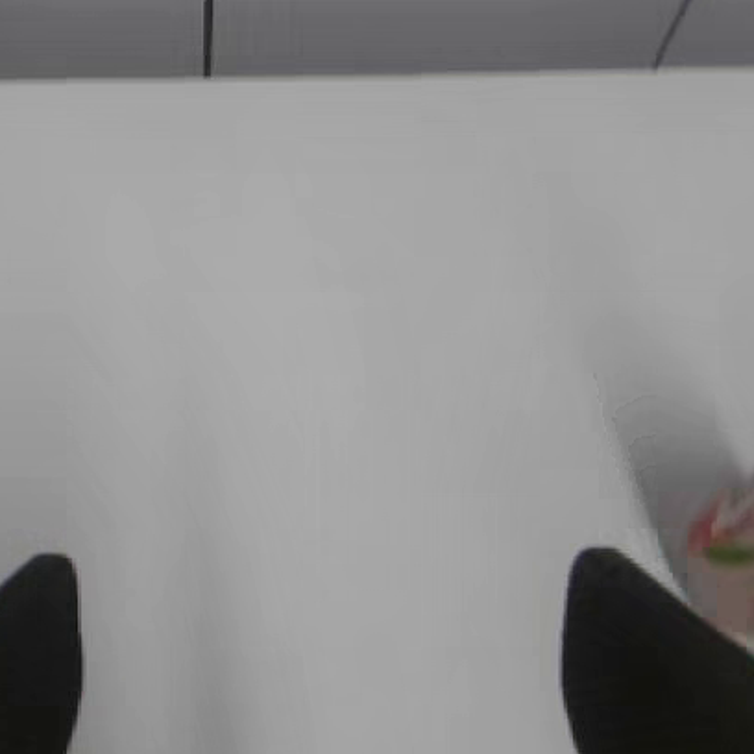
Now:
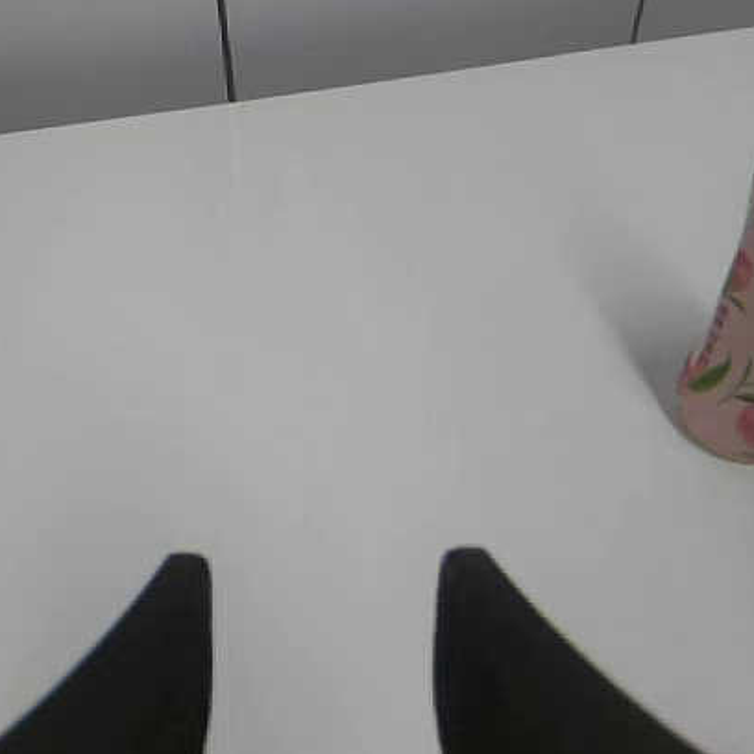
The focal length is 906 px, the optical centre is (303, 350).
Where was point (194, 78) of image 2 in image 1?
[168, 24]
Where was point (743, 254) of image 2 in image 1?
out of view
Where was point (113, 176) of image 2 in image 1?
[63, 157]
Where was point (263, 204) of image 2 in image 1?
[238, 221]
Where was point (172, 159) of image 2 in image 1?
[135, 142]
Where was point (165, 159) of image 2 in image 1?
[127, 141]
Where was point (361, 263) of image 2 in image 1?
[346, 319]
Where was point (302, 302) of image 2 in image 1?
[275, 366]
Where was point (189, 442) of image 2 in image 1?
[130, 552]
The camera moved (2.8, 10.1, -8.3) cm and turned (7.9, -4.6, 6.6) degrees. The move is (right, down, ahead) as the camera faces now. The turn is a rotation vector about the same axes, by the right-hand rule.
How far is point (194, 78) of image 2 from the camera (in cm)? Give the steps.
Same point in image 1: (168, 24)
Lens distortion: small
Without the rotation = (168, 24) rotated by (-7.9, 4.6, -6.6) degrees = (217, 174)
Shift in y = 174 - 78 = 96 px
Pixels from centre = 174 - 350 = -176 px
Depth = (focal length * move down - pixels from centre * move ahead) / shift = (906 * 10.1 - (-176) * (-8.3)) / 96 = (9150.6 - 1460.8) / 96 = 7689.8 / 96 = 80.1 cm
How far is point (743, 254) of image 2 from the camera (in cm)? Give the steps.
Same point in image 1: out of view, so can't triangulate
Depth by eye ~ 39.3 cm
